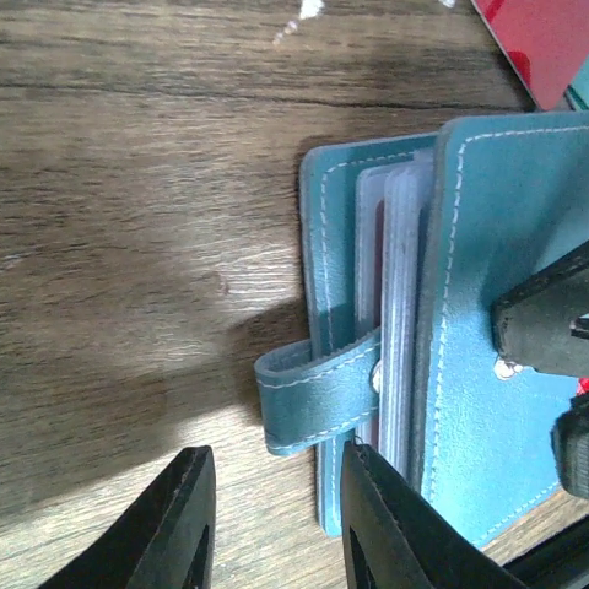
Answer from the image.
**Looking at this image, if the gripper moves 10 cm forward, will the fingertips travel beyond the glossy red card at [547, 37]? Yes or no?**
yes

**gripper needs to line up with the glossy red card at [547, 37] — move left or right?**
right

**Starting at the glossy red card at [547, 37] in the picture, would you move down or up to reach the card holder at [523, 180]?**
down

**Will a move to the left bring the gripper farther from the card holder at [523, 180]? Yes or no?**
yes

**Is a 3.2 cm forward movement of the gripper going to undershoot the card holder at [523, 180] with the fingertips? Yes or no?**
no

